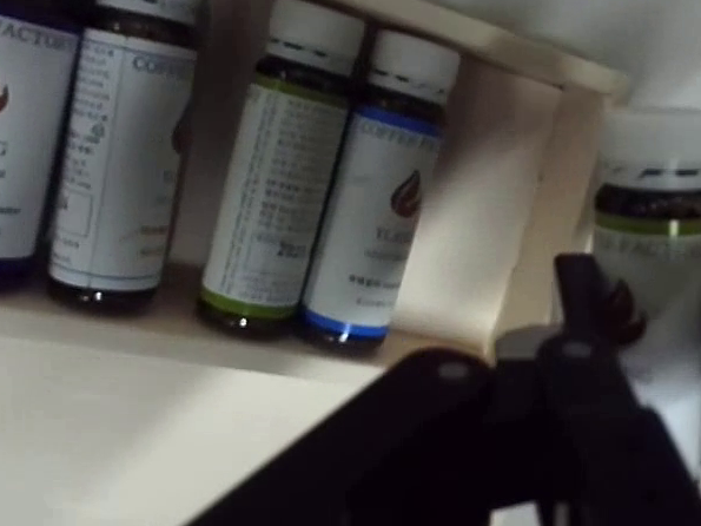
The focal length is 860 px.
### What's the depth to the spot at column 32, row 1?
Around 19.0 centimetres.

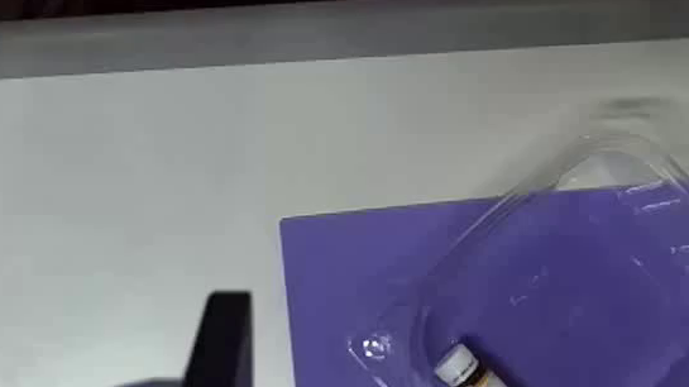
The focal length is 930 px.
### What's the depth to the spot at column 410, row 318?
Around 52.3 centimetres.

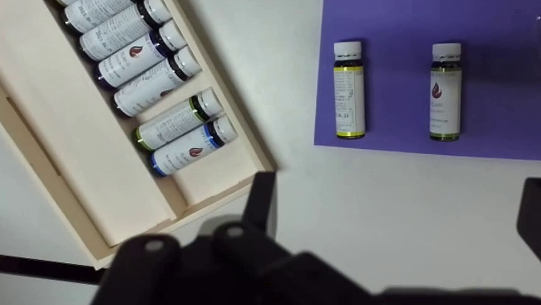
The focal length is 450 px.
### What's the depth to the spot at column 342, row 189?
Around 40.3 centimetres.

